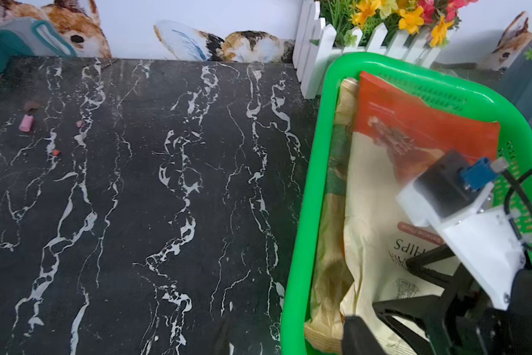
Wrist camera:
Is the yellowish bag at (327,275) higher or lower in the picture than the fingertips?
Higher.
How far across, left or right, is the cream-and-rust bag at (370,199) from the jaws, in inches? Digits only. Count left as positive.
-3
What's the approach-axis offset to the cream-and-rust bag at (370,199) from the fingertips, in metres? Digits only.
0.18
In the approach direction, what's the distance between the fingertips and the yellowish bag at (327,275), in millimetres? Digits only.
129
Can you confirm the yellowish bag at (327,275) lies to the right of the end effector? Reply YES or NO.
YES.
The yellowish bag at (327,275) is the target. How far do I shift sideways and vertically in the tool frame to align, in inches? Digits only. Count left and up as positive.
-1, -4
